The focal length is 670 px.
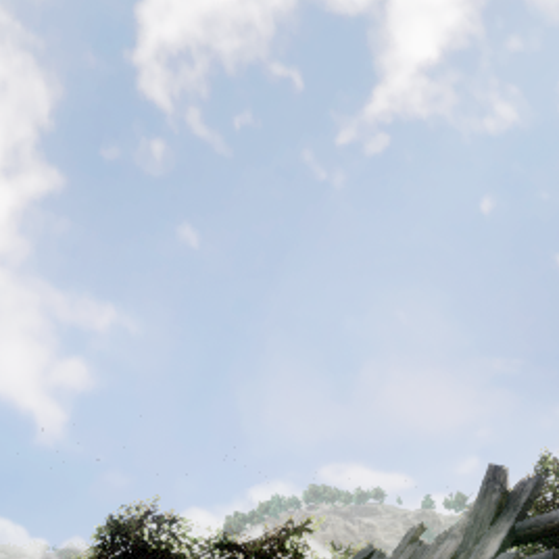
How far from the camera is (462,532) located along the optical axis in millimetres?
7835

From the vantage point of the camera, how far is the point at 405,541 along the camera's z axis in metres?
9.21

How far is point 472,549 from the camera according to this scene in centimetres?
731
